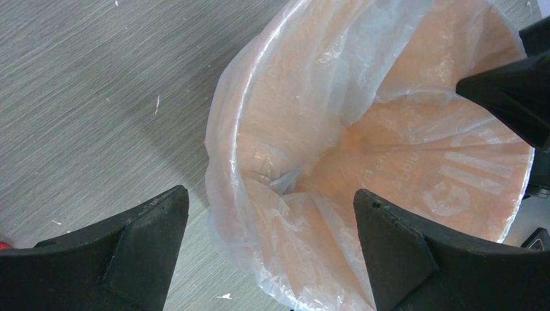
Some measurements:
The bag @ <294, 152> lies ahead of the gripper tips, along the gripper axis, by seventeen centimetres.
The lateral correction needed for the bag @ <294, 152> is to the right.
